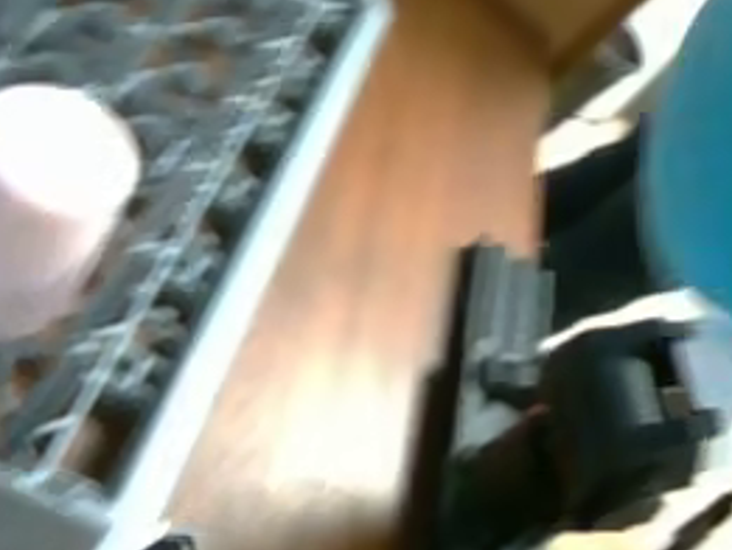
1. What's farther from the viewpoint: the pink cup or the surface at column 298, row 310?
The surface at column 298, row 310.
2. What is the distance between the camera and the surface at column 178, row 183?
494 mm.
